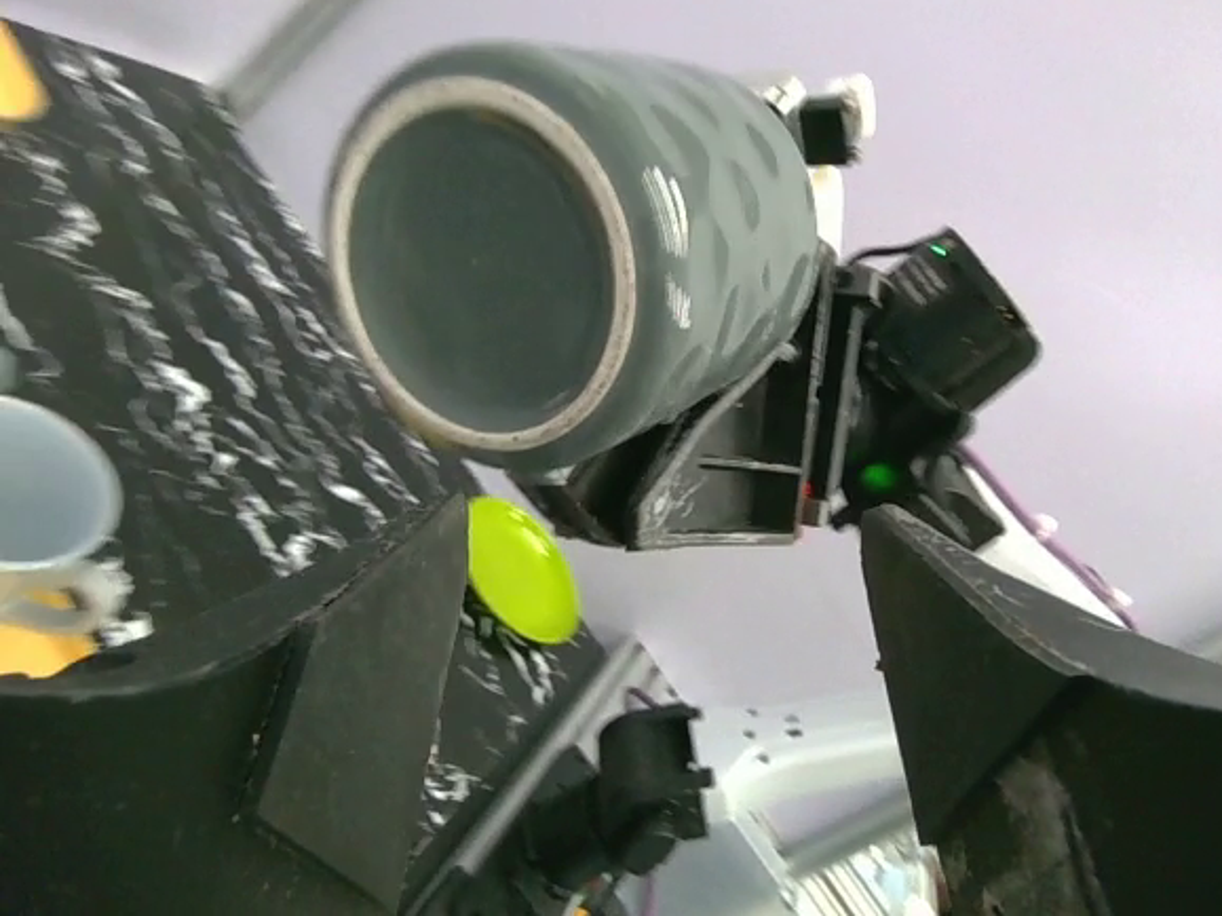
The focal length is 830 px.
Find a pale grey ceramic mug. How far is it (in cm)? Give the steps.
Position in the image: (58, 482)
Opposite edges: (62, 416), (62, 632)
Size in pixels = 632 - 416 = 216 px
Physical size: about 9.5 cm
Distance from the camera = focal length * physical size / size in pixels = 830 * 9.5 / 216 = 36.5 cm
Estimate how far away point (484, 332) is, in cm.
16.5
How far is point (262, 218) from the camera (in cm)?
77.5
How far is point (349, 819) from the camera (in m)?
0.095
